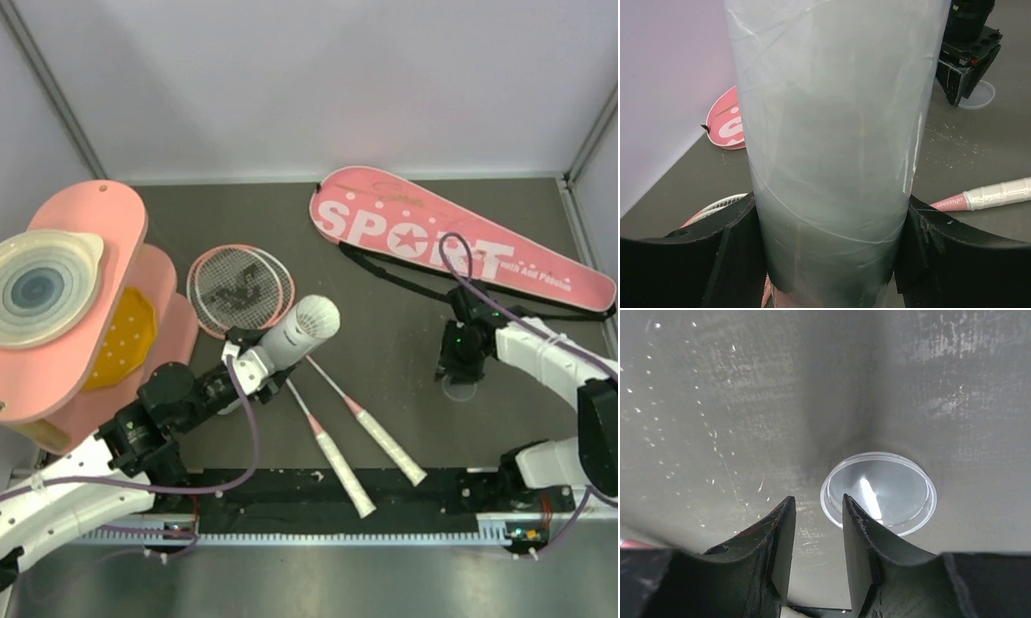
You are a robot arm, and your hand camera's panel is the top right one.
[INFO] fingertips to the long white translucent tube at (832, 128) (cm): 9
